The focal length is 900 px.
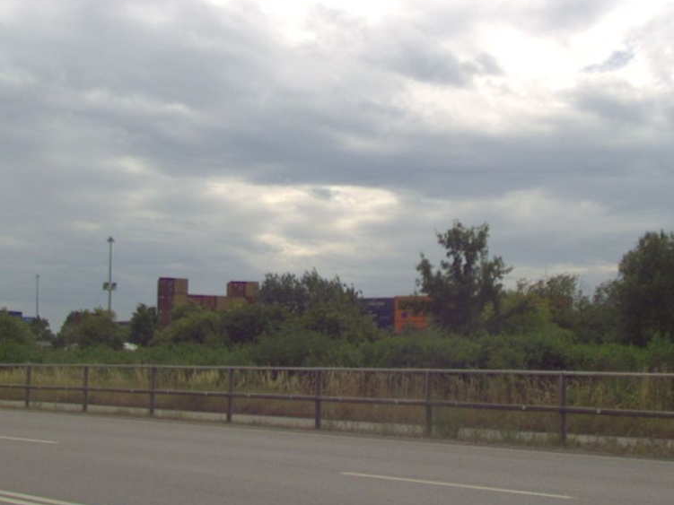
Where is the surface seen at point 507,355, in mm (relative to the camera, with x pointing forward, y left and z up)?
(21688, -4136, -2445)

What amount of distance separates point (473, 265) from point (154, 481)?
35.7 metres

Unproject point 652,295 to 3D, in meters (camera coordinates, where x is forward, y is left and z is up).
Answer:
(57.11, -19.93, -2.71)

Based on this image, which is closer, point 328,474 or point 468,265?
point 328,474

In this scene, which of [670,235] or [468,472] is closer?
[468,472]

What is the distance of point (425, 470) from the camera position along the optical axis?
10.8 metres

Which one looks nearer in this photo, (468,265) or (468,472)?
(468,472)

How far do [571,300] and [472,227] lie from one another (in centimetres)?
2684

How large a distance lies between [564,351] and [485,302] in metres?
21.9

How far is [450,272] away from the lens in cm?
4433

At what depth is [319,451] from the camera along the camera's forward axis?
42.5 feet

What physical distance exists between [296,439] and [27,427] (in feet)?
20.1

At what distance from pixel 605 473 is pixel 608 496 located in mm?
1822

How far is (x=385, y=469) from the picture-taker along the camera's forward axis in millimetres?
11023

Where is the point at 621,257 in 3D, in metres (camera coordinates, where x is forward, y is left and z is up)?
(58.83, -18.44, -0.42)

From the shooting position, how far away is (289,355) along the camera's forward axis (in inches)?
1156

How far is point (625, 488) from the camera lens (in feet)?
30.8

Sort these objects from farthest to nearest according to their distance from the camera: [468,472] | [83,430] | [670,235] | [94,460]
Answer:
[670,235], [83,430], [94,460], [468,472]

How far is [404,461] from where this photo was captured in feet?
38.5

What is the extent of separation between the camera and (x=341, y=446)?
13801mm

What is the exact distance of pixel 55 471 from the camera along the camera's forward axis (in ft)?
35.6

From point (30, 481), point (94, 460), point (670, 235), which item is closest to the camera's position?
point (30, 481)

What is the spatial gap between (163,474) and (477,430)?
6.78 meters
